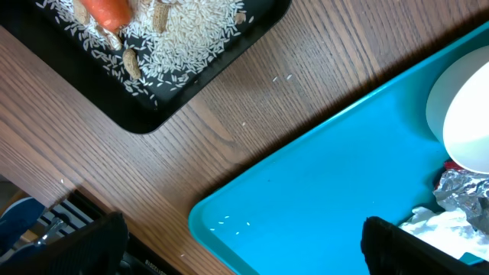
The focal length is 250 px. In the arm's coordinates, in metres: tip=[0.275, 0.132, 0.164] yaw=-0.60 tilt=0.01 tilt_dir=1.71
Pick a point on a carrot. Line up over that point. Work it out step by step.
Carrot: at (109, 11)
Where the gripper would land: (246, 97)
Error right in the picture ≈ -0.104 m
Error up in the picture ≈ 0.076 m
Picture right, in the arm's axes = (cos(yaw), sin(yaw)) = (cos(-0.60), sin(-0.60)) = (0.825, -0.565)
Picture up, in the arm's axes = (-sin(yaw), cos(yaw)) = (0.565, 0.825)
Move = error right · picture right + error up · picture up = -0.104 · (0.825, -0.565) + 0.076 · (0.565, 0.825) = (-0.043, 0.121) m
Target = tip + move = (0.275, 0.132) + (-0.043, 0.121) = (0.232, 0.253) m
Distance to move = √((-0.043)² + 0.121²) = 0.128 m
Lined up before the move (within 0.02 m)? 0.128 ≥ 0.02, so no
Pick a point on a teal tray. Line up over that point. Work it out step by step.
Teal tray: at (355, 172)
Where the gripper would land: (246, 97)
Error right in the picture ≈ 0.127 m
Error up in the picture ≈ -0.085 m
Picture right, in the arm's axes = (cos(yaw), sin(yaw)) = (cos(-0.60), sin(-0.60)) = (0.825, -0.565)
Picture up, in the arm's axes = (-sin(yaw), cos(yaw)) = (0.565, 0.825)
Move = error right · picture right + error up · picture up = 0.127 · (0.825, -0.565) + (-0.085) · (0.565, 0.825) = (0.057, -0.142) m
Target = tip + move = (0.275, 0.132) + (0.057, -0.142) = (0.332, -0.010) m
Distance to move = √(0.057² + (-0.142)²) = 0.153 m
Lined up before the move (within 0.02 m)? 0.153 ≥ 0.02, so no
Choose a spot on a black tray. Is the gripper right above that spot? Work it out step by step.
Black tray: at (27, 20)
Where the gripper would land: (246, 97)
Error right in the picture ≈ -0.194 m
Error up in the picture ≈ 0.069 m
Picture right, in the arm's axes = (cos(yaw), sin(yaw)) = (cos(-0.60), sin(-0.60)) = (0.825, -0.565)
Picture up, in the arm's axes = (-sin(yaw), cos(yaw)) = (0.565, 0.825)
Move = error right · picture right + error up · picture up = -0.194 · (0.825, -0.565) + 0.069 · (0.565, 0.825) = (-0.121, 0.167) m
Target = tip + move = (0.275, 0.132) + (-0.121, 0.167) = (0.154, 0.299) m
Distance to move = √((-0.121)² + 0.167²) = 0.206 m
Lined up (within 0.02 m)? 0.206 ≥ 0.02, so no
